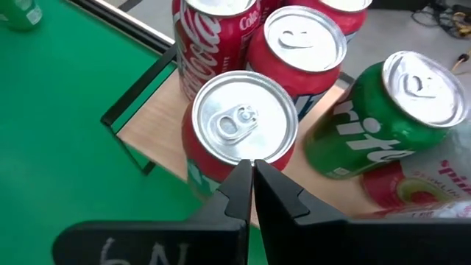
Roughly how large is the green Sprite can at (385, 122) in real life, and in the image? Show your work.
Actual size ≈ 12.2 cm
Endpoints: (329, 177), (443, 67)
Apparent size = √((443 − 329)² + (177 − 67)²) = 158 px
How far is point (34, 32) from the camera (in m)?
0.431
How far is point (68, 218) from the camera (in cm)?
32.2
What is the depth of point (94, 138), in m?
0.371
